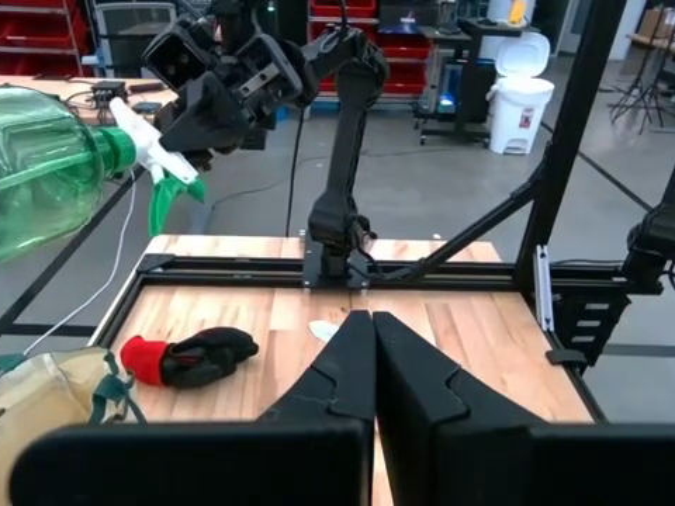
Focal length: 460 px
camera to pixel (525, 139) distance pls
around 12.9 ft
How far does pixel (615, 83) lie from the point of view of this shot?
around 17.5 ft
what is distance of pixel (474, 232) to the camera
around 2.7 ft
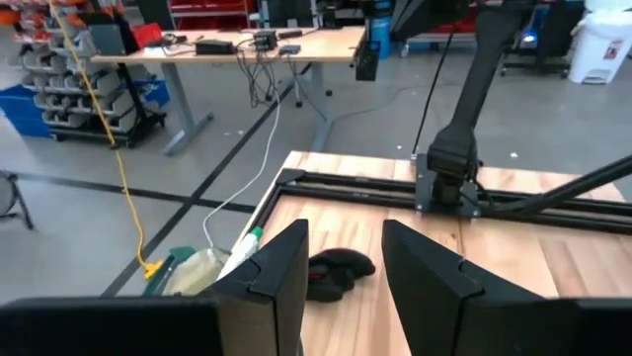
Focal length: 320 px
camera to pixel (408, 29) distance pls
around 0.9 ft
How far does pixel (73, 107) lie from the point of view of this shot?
around 8.6 ft
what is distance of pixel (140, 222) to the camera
around 6.6 ft
